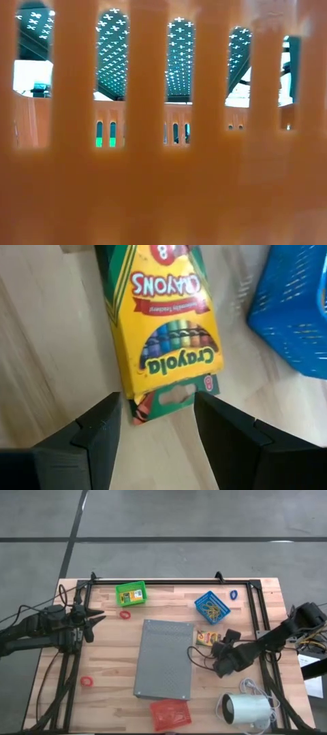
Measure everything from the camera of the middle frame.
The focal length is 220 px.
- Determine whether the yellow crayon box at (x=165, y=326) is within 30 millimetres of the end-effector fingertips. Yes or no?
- no
